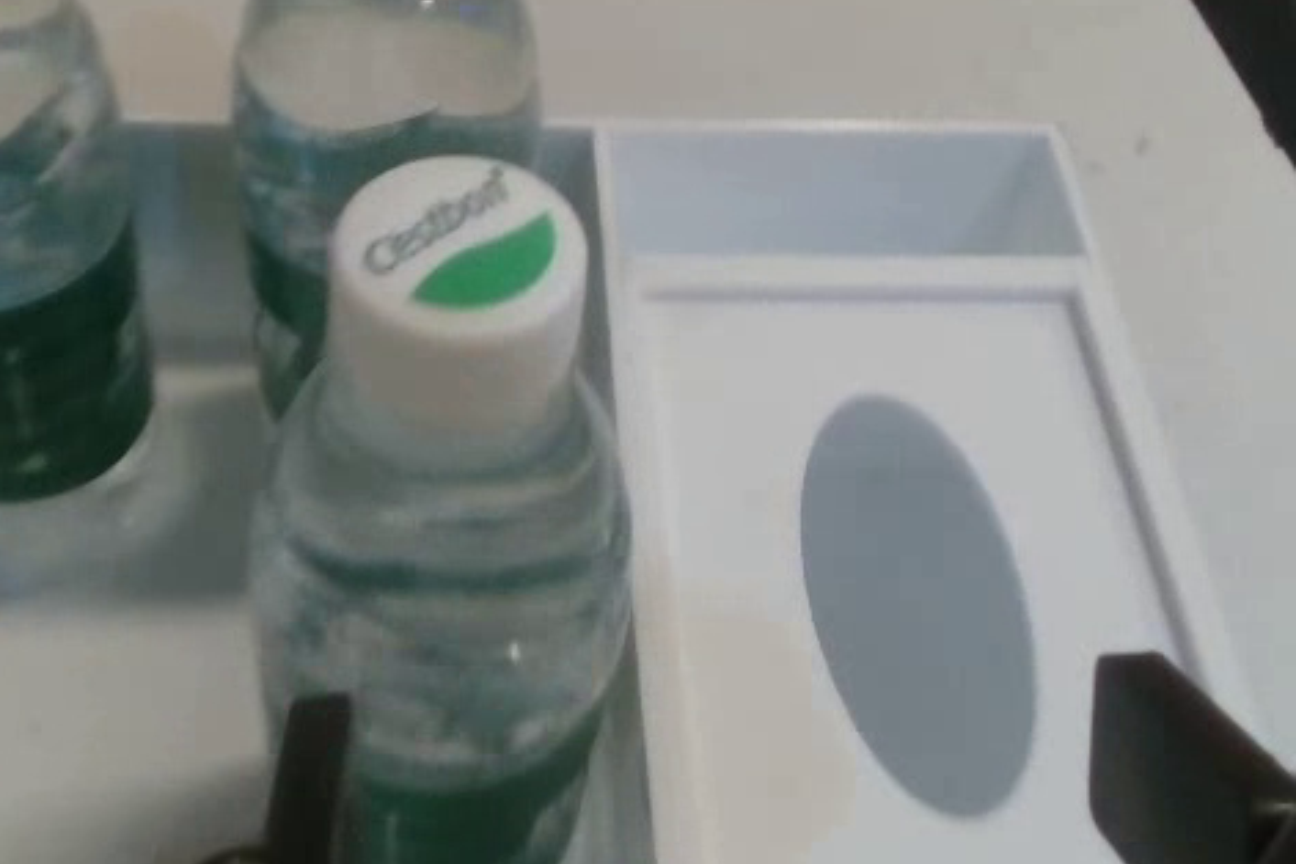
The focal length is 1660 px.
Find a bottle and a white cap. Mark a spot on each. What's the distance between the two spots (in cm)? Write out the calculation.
Bottle: pixel (444, 513), depth ≈ 22.3 cm
White cap: pixel (455, 251), depth ≈ 20.0 cm
Gap in the image plane ≈ 3.3 cm
Depth gap = 22.3 - 20.0 = 2.3 cm
Total distance = √(gap in the image plane² + depth gap²) = √(3.3² + 2.3²) = 4.0 cm
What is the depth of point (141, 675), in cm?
37.4
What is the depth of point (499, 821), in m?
0.272
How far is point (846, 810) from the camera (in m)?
0.282
